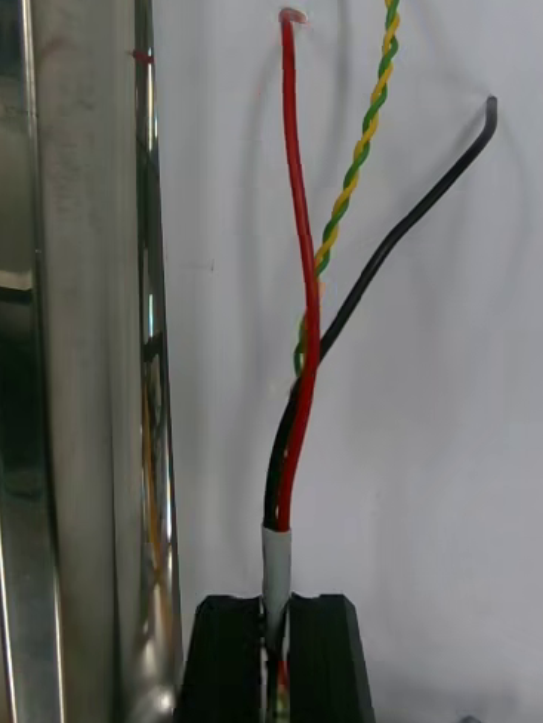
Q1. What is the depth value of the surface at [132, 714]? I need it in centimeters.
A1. The range from the camera to the surface at [132, 714] is 13.8cm.

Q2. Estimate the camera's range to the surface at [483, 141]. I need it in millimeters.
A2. The estimated depth of the surface at [483, 141] from the camera is 111mm.

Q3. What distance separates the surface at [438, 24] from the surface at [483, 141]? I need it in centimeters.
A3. In the real scene, the surface at [438, 24] and the surface at [483, 141] are separated by 2.3cm, point to point.

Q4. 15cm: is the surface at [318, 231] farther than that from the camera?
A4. no

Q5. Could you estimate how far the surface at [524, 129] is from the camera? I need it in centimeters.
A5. Seen from the camera, the surface at [524, 129] lies at a depth of 11.0cm.

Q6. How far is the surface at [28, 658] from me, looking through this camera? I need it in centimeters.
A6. The depth of the surface at [28, 658] is 11.3cm.

